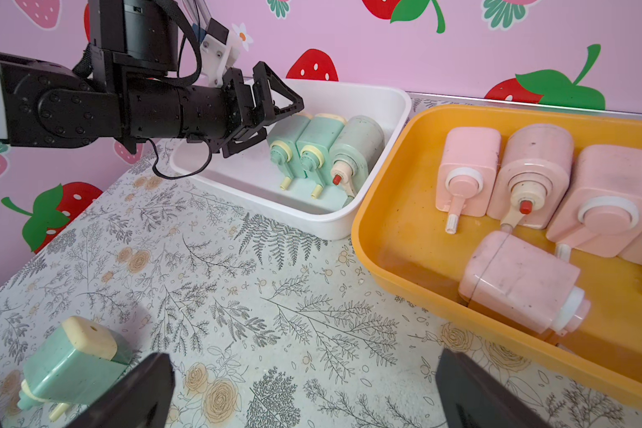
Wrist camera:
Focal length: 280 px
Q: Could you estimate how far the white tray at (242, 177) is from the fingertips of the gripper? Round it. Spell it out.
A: Forty-four centimetres.
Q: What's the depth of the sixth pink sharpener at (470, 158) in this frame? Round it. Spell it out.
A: Twenty-nine centimetres.
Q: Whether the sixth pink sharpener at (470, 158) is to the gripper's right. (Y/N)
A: Y.
